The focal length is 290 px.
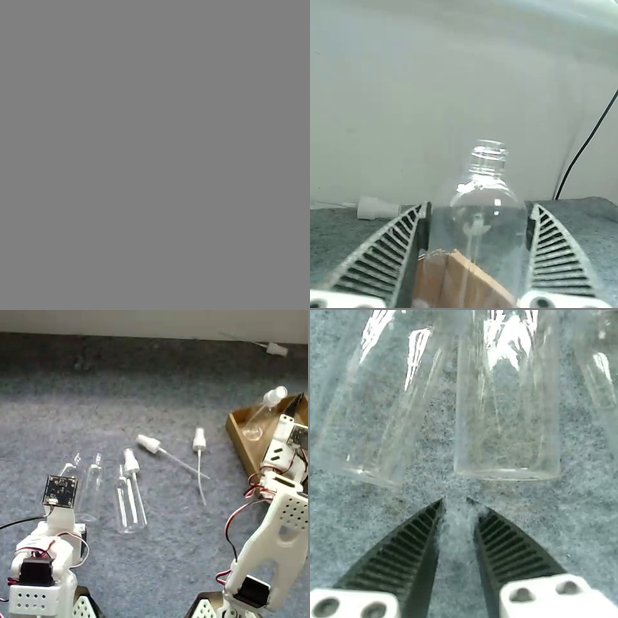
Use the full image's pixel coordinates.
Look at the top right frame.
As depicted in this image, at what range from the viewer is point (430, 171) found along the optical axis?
339 millimetres

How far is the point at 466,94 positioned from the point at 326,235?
0.658ft

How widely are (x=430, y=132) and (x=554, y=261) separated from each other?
0.822 feet

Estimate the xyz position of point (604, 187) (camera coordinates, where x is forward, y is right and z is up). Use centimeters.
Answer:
(45.6, 21.9, -5.3)

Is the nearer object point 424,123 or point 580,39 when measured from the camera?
point 424,123

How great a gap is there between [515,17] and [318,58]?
20.8 centimetres

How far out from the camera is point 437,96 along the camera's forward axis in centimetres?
31.7

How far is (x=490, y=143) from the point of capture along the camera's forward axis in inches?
14.17

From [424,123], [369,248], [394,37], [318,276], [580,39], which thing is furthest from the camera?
[580,39]

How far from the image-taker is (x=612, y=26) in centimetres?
36.3

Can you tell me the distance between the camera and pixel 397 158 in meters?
0.32

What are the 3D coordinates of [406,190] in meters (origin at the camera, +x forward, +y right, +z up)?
(0.332, -0.066, -0.042)

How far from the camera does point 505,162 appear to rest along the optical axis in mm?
375

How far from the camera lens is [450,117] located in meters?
0.33

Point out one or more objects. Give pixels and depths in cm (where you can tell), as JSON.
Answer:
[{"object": "white wall", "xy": [377, 96], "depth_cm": 29.3}, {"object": "black cable", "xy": [608, 106]}]

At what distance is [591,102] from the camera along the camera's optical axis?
40.3 centimetres

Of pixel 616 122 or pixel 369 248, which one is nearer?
pixel 369 248

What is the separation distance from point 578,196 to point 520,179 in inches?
4.33
